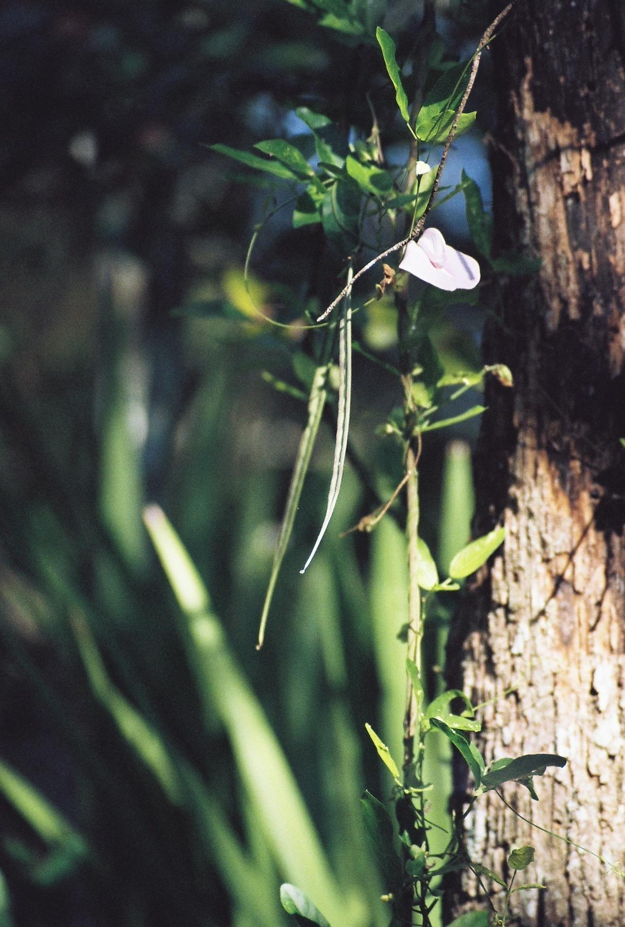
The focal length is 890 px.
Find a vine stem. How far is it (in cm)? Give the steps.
Pixel: (412, 609)
Edge pixels: (404, 782), (412, 448)
Size in the image = sqrt((412 - 404)^2 + (782 - 448)^2) = 334 px
Real size: about 14.4 cm
Depth = focal length * real size / size in the image = 890 * 14.4 / 334 = 38.4 cm
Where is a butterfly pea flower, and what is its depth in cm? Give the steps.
Pixel: (440, 262)
Edge pixels: (406, 246), (479, 281)
Size in the image = sqrt((479 - 406)^2 + (281 - 246)^2) = 81 px
Real size: about 3.2 cm
Depth = focal length * real size / size in the image = 890 * 3.2 / 81 = 35.2 cm
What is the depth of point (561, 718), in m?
0.385
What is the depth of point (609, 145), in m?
0.382
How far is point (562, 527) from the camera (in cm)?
39.0
